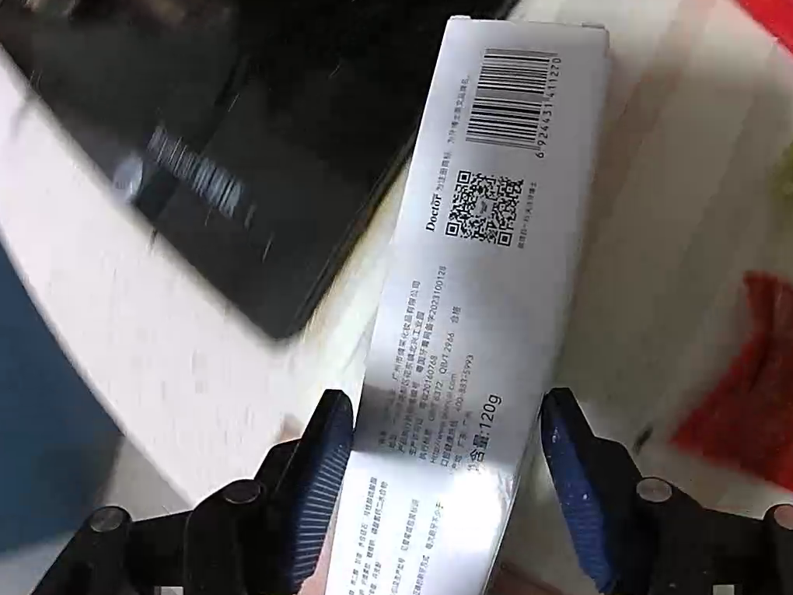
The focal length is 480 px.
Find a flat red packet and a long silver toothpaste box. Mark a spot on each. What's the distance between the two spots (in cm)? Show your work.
Flat red packet: pixel (769, 385), depth ≈ 12.1 cm
Long silver toothpaste box: pixel (481, 292), depth ≈ 10.8 cm
Offset in the image plane ≈ 9.8 cm
Depth offset = 12.1 - 10.8 = 1.3 cm
Straight-line distance = sqrt(offset in the image plane^2 + depth offset^2) = sqrt(9.8^2 + 1.3^2) = 9.9 cm
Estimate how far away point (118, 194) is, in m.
0.18
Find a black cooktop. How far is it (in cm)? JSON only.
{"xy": [256, 58], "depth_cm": 16.6}
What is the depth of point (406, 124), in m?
0.15
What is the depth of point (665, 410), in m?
0.13
